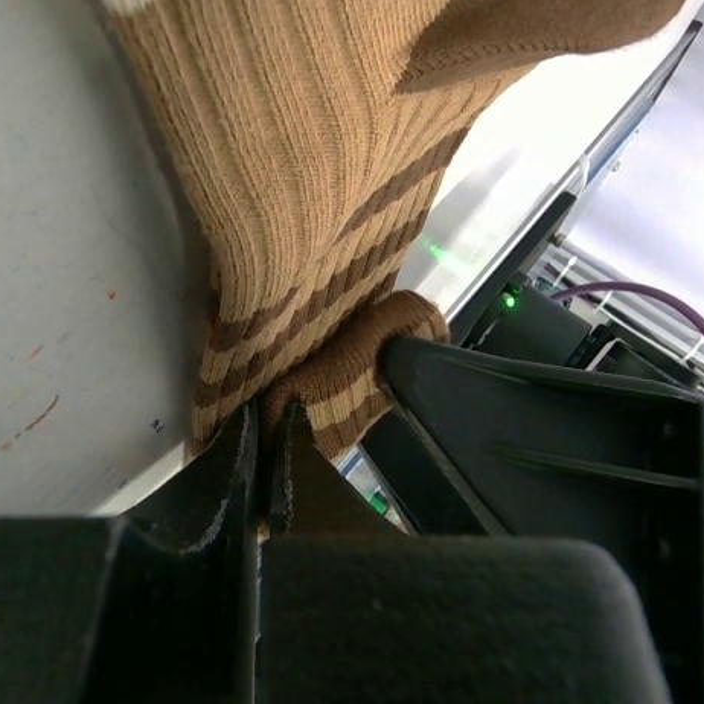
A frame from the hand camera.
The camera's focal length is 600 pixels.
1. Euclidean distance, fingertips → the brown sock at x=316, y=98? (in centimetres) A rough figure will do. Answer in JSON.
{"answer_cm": 9}
